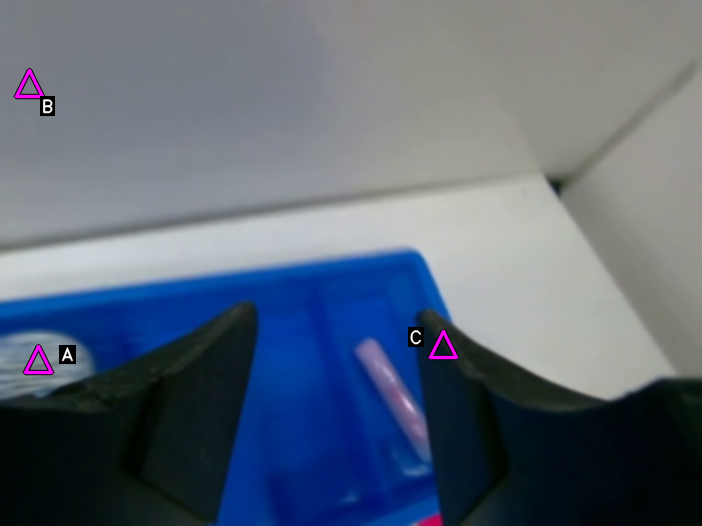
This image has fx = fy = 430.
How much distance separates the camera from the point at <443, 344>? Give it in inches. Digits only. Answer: 4.1
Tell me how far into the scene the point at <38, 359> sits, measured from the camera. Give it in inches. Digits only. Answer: 10.5
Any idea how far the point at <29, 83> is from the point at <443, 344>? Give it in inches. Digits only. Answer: 11.1
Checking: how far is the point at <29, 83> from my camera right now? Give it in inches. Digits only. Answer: 9.7
